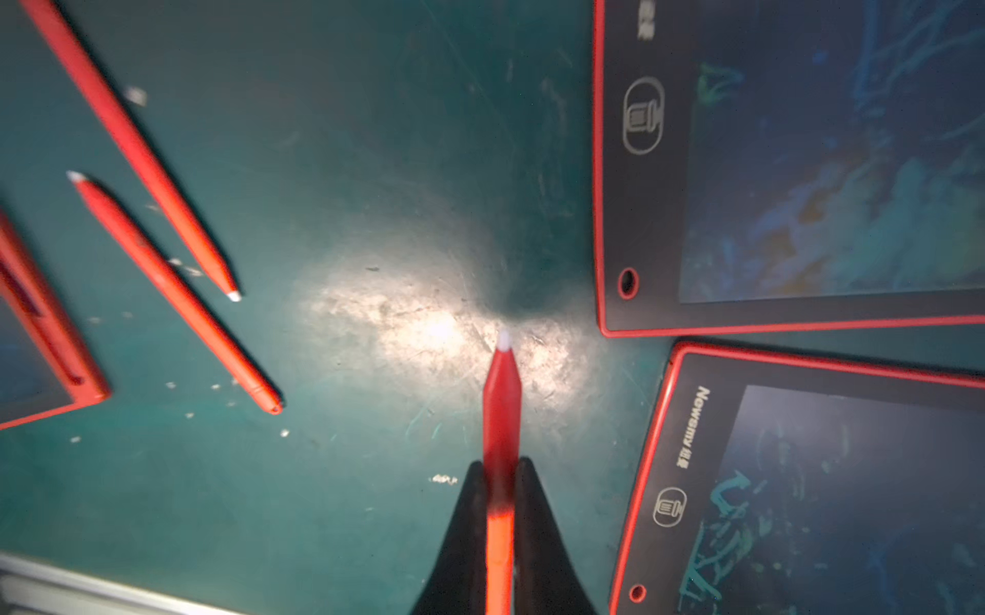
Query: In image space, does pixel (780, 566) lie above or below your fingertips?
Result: In the shot, pixel (780, 566) is below the fingertips.
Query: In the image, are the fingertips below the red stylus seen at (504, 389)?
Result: Yes.
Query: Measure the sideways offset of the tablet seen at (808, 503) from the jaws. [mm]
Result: 137 millimeters right.
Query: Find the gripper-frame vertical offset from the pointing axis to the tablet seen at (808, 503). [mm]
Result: Shift 58 millimeters down.
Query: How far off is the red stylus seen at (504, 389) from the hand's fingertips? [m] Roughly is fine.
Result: Estimated at 0.03 meters.
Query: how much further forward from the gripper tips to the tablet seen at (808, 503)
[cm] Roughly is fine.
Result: About 3 centimeters, forward only.
